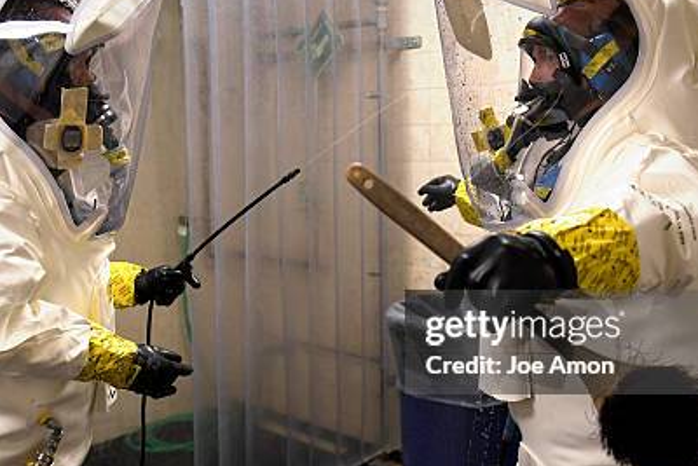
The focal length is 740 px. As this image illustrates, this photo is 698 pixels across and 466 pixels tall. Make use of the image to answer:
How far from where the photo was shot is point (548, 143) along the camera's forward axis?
55.6 inches

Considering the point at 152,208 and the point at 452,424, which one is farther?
the point at 152,208

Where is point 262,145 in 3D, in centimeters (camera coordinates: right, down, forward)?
(-28, -28, 232)

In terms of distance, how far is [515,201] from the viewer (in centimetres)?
152

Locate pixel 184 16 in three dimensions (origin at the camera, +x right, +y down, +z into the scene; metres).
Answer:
(-0.47, -0.62, 2.08)

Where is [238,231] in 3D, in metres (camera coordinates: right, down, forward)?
(-0.35, -0.01, 2.30)

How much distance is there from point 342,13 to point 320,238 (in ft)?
2.58

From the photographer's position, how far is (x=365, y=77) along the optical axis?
2656mm

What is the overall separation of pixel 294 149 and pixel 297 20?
0.42 m

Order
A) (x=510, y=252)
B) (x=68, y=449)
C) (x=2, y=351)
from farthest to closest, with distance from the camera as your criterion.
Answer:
1. (x=68, y=449)
2. (x=2, y=351)
3. (x=510, y=252)

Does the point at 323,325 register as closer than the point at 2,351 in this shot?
No

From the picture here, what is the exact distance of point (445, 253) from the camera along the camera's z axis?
1.05 metres

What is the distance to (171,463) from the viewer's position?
113 inches

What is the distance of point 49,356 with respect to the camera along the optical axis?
1267mm

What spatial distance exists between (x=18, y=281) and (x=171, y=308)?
1759mm

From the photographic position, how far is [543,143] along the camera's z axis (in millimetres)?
1426

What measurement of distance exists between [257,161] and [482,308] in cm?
146

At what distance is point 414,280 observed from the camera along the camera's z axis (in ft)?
9.62

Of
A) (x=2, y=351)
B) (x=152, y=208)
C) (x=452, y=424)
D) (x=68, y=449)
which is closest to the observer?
(x=2, y=351)

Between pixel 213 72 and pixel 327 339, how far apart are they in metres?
1.04

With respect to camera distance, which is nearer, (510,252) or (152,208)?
(510,252)

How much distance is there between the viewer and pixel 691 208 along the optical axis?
105 cm

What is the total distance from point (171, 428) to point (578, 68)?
2.32 metres
